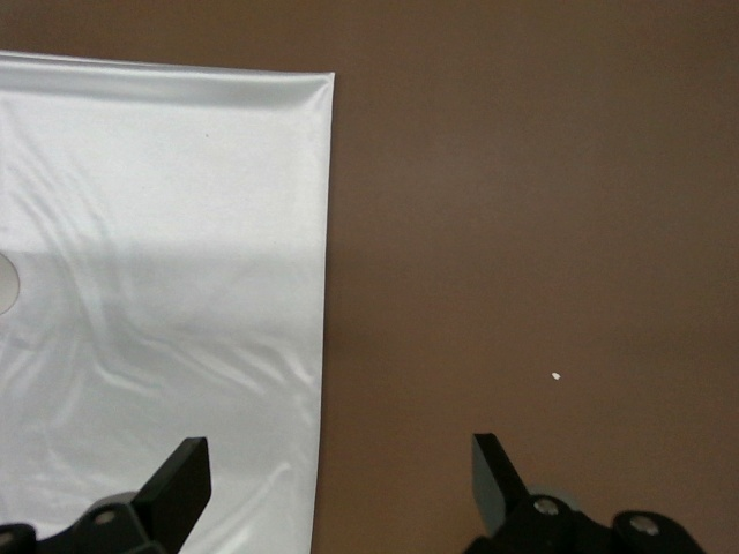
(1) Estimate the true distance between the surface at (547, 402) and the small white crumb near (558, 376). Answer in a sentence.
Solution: Measured point to point, the surface at (547, 402) and the small white crumb near (558, 376) are 36 millimeters apart.
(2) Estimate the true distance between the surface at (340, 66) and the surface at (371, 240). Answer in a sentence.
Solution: Measured point to point, the surface at (340, 66) and the surface at (371, 240) are 208 millimeters apart.
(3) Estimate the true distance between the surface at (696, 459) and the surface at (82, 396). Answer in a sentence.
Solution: Measured point to point, the surface at (696, 459) and the surface at (82, 396) are 810 millimeters apart.
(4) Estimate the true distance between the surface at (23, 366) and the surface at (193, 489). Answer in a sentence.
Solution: Measured point to point, the surface at (23, 366) and the surface at (193, 489) are 589 millimeters apart.
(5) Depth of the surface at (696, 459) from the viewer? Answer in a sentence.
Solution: Looking through the camera, the surface at (696, 459) is about 584 millimeters away.
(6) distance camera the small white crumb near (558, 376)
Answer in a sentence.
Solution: As far as I can tell, the small white crumb near (558, 376) is 571 millimeters from the camera.
